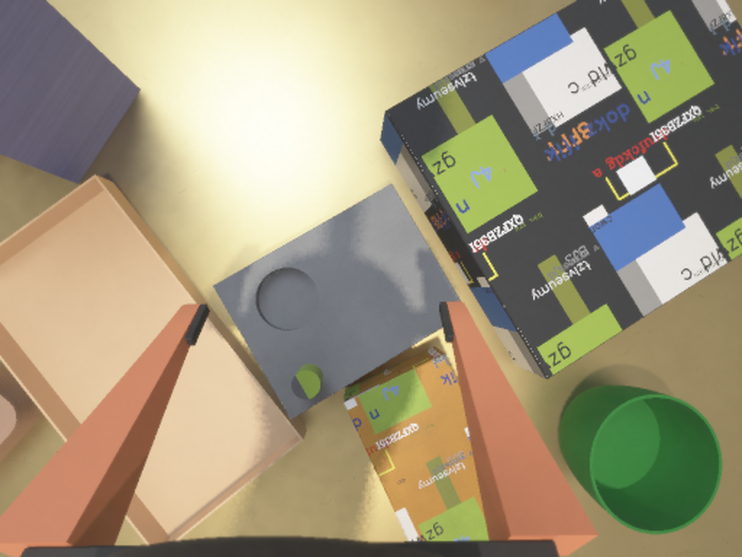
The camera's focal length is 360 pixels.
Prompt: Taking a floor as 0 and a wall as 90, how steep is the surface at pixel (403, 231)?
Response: 0°

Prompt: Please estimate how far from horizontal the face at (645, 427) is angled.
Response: 0°

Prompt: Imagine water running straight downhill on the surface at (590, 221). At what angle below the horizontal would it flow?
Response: 0°

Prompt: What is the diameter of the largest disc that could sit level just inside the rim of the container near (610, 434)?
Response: 78 mm

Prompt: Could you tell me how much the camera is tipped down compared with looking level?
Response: 87°

